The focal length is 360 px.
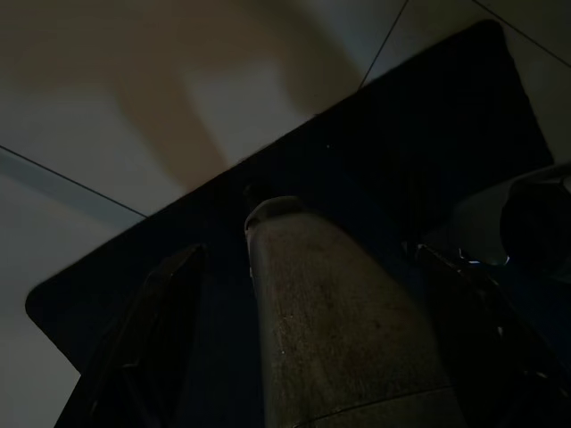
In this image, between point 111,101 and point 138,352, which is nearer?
point 138,352

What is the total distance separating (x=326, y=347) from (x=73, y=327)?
26.24 inches

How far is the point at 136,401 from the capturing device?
0.070 m

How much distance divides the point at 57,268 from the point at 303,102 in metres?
0.500

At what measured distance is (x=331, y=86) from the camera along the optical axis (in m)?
0.601

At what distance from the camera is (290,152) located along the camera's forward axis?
25.06 inches

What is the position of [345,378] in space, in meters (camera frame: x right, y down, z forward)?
(0.016, 0.046, 0.104)

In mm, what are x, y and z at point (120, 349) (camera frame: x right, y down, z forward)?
(-32, 25, 69)

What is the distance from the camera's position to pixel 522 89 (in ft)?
2.179

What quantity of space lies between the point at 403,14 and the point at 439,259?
62.9 centimetres

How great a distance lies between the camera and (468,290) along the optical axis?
86mm

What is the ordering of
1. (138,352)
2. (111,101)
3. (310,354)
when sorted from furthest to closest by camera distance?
(111,101), (310,354), (138,352)

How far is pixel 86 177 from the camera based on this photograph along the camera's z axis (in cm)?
57.6

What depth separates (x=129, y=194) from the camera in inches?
23.35

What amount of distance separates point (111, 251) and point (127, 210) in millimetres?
78

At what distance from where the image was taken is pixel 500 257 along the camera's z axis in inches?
15.34

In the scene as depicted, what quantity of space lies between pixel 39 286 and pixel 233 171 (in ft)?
1.250

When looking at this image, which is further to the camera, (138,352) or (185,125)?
(185,125)

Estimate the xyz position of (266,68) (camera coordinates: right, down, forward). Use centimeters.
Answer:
(-3.6, -23.7, 57.9)

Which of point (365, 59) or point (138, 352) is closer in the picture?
point (138, 352)

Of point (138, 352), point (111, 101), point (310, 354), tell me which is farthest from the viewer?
point (111, 101)

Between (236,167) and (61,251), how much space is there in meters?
0.326

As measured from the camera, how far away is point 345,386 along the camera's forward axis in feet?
0.334
